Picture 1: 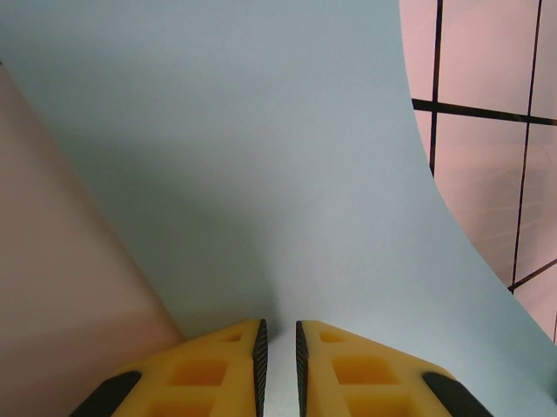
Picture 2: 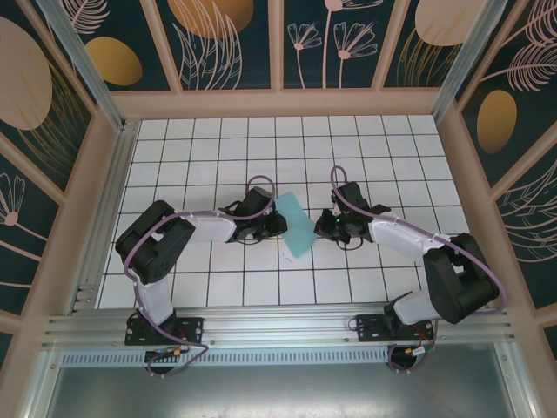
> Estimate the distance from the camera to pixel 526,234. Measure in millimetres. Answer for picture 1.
roughly 212 millimetres
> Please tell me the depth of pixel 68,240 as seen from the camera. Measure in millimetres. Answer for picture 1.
roughly 66 millimetres
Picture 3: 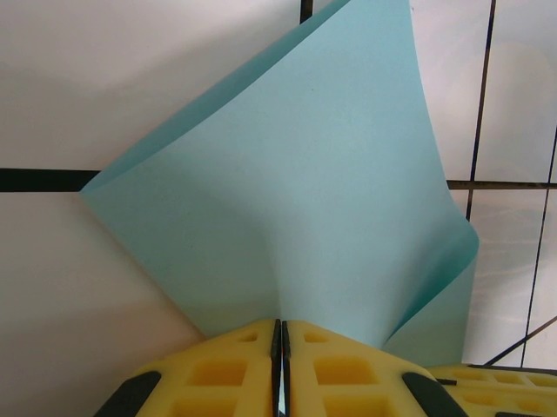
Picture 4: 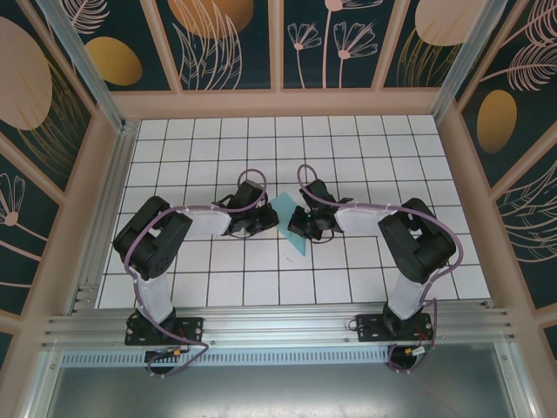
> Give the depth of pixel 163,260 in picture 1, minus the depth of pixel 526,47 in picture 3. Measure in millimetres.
-88 millimetres
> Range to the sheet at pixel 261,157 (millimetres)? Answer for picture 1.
roughly 89 millimetres
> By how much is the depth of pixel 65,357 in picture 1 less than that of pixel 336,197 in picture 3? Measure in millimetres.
36 millimetres
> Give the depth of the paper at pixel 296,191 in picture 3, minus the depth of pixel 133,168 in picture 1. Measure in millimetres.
22 millimetres
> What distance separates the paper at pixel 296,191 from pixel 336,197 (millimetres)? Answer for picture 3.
roughly 16 millimetres
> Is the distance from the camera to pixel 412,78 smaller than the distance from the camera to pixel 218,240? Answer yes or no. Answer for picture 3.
no
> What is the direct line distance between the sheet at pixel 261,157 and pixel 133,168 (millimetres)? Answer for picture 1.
roughly 31 millimetres
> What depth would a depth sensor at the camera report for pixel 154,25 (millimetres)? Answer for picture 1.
roughly 70 millimetres
